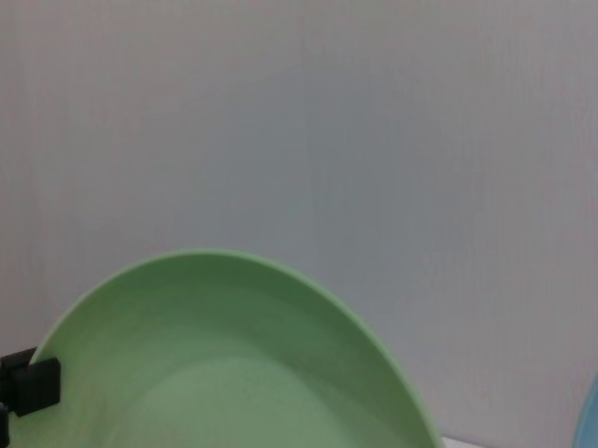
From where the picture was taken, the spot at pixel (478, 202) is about 15.2 inches away.
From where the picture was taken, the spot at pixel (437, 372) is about 16.6 inches away.
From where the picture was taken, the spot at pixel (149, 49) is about 18.1 inches away.
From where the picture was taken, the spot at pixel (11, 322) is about 23.3 inches away.
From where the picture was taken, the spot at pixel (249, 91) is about 17.1 inches away.
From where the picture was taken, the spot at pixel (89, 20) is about 18.7 inches away.
